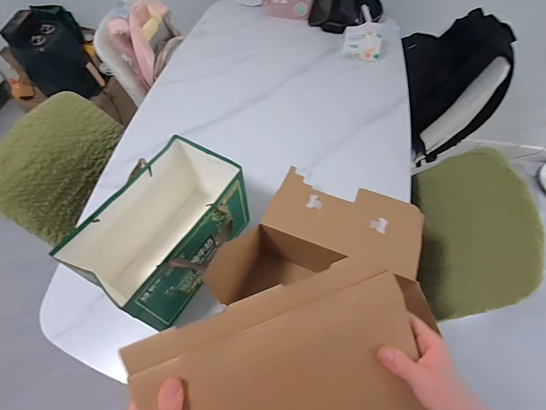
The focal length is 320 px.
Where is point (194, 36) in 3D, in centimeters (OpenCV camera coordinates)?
(-27.9, -59.7, 113.0)

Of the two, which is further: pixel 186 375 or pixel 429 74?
pixel 429 74

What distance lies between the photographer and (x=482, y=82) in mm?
946

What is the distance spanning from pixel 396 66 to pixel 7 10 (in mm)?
2251

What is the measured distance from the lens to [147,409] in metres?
0.30

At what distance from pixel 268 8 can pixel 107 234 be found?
3.352ft

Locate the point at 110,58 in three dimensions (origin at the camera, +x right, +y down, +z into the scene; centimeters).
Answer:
(-52.1, -47.0, 102.0)

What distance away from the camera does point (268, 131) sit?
0.98 m

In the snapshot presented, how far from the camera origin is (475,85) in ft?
3.16

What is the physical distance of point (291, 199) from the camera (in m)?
0.64

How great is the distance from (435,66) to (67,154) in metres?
1.14

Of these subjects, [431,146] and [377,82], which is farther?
[431,146]

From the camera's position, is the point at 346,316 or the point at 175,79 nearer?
the point at 346,316

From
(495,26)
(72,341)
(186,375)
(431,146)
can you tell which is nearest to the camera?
(186,375)

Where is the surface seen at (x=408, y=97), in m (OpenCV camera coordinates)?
(0.412, -0.327, 0.966)

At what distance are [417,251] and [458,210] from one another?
0.31m

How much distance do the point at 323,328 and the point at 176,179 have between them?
1.638 ft

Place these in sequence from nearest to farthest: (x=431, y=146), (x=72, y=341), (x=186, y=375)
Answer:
(x=186, y=375) → (x=72, y=341) → (x=431, y=146)

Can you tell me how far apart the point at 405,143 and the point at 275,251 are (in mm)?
492

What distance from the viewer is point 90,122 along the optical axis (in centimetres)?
94.3

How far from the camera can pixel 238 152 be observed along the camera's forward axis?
0.95m

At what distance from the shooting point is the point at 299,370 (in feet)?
1.05

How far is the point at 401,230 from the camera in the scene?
58.8 centimetres
